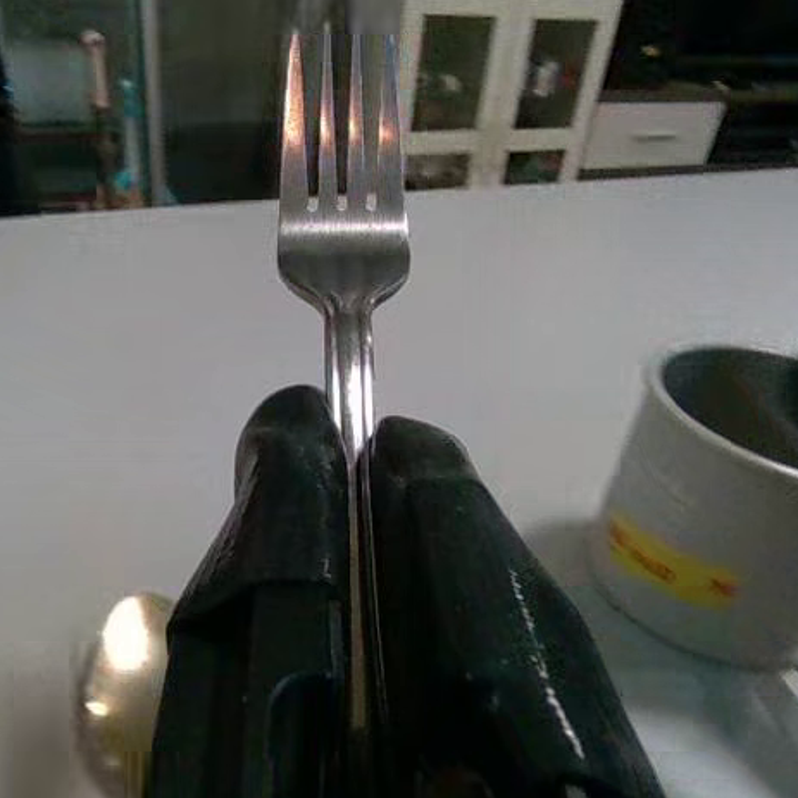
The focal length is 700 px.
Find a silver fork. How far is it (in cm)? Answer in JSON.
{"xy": [345, 202], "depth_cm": 13.3}
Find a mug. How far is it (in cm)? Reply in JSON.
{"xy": [728, 497], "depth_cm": 20.3}
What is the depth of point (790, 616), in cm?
20.9
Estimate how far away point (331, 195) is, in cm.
13.4
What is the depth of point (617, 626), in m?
0.239
